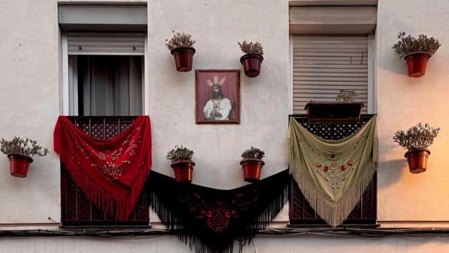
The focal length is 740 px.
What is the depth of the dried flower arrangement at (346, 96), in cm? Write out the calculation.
Edges: (336, 95), (357, 96)
True span ≈ 29.8 cm
Apparent span = √((357 − 336)² + (96 − 95)²) = 21 px
Distance = focal length × true span ÷ apparent span = 740 × 29.8 ÷ 21 = 1050.1 cm
